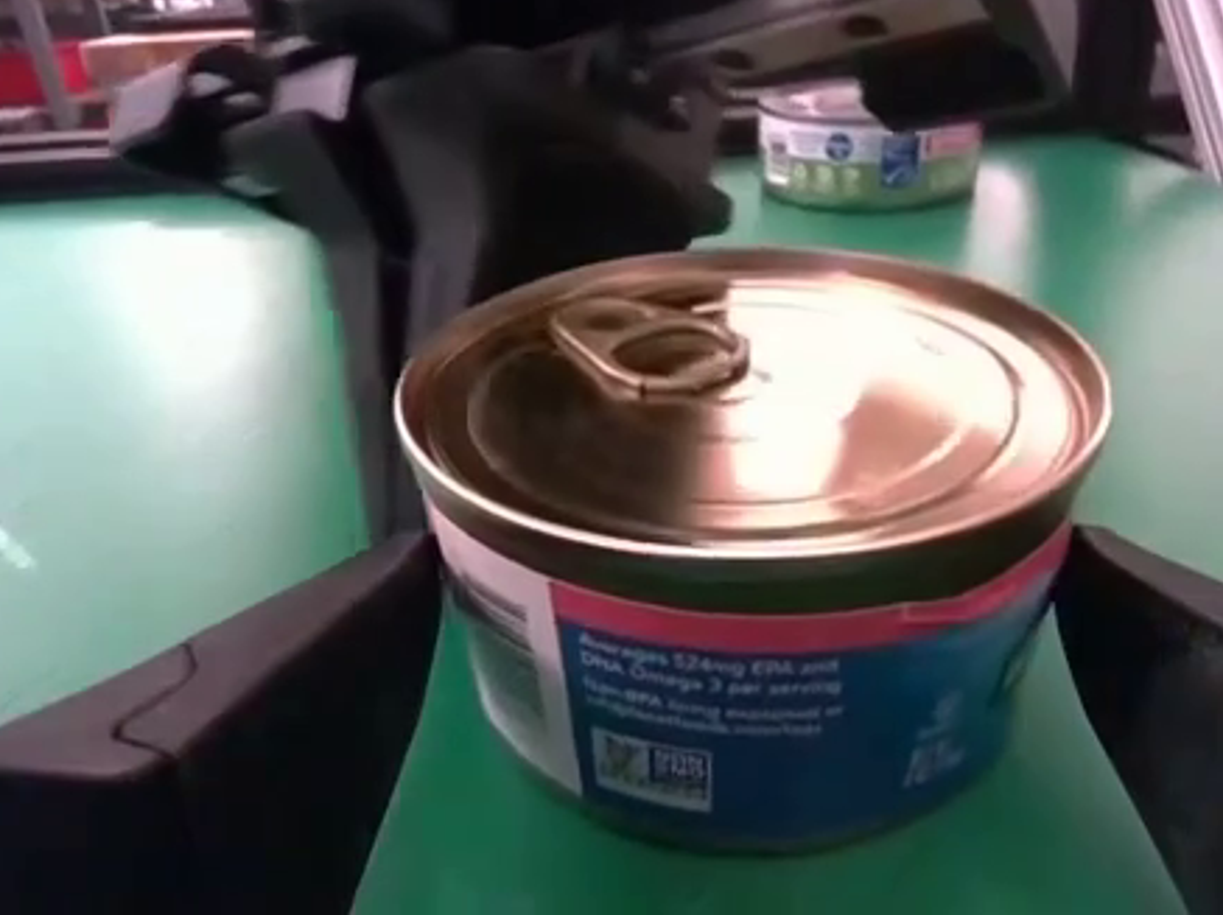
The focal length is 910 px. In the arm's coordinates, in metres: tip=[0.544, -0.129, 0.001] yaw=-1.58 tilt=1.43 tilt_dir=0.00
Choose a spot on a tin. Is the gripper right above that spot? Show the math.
Tin: pixel (754, 443)
Spot straight below the gripper: (759, 577)
Gap right in the picture ≈ 0.000 m
Gap up in the picture ≈ 0.003 m
Picture right, in the arm's axes = (cos(yaw), sin(yaw)) = (cos(-1.58), sin(-1.58)) = (-0.009, -1.000)
Picture up, in the arm's axes = (-sin(yaw), cos(yaw)) = (1.000, -0.009)
Move = gap right · picture right + gap up · picture up = 0.000 · (-0.009, -1.000) + 0.003 · (1.000, -0.009) = (0.003, 0.000) m
Target = tip + move = (0.544, -0.129) + (0.003, 0.000) = (0.547, -0.129) m
Distance to move = √(0.003² + 0.000²) = 0.003 m
Lined up (within 0.02 m)? 0.003 < 0.02, so yes
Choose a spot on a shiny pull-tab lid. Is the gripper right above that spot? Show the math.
Shiny pull-tab lid: pixel (647, 351)
Spot straight below the gripper: (759, 577)
Gap right in the picture ≈ -0.013 m
Gap up in the picture ≈ 0.025 m
Picture right, in the arm's axes = (cos(yaw), sin(yaw)) = (cos(-1.58), sin(-1.58)) = (-0.009, -1.000)
Picture up, in the arm's axes = (-sin(yaw), cos(yaw)) = (1.000, -0.009)
Move = gap right · picture right + gap up · picture up = -0.013 · (-0.009, -1.000) + 0.025 · (1.000, -0.009) = (0.025, 0.013) m
Target = tip + move = (0.544, -0.129) + (0.025, 0.013) = (0.569, -0.116) m
Distance to move = √(0.025² + 0.013²) = 0.028 m
Lined up (within 0.02 m)? 0.028 ≥ 0.02, so no
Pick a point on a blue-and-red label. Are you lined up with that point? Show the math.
Blue-and-red label: pixel (765, 731)
Spot straight below the gripper: (759, 577)
Gap right in the picture ≈ -0.001 m
Gap up in the picture ≈ -0.021 m
Picture right, in the arm's axes = (cos(yaw), sin(yaw)) = (cos(-1.58), sin(-1.58)) = (-0.009, -1.000)
Picture up, in the arm's axes = (-sin(yaw), cos(yaw)) = (1.000, -0.009)
Move = gap right · picture right + gap up · picture up = -0.001 · (-0.009, -1.000) + (-0.021) · (1.000, -0.009) = (-0.021, 0.001) m
Target = tip + move = (0.544, -0.129) + (-0.021, 0.001) = (0.523, -0.128) m
Distance to move = √((-0.021)² + 0.001²) = 0.021 m
Lined up (within 0.02 m)? 0.021 ≥ 0.02, so no
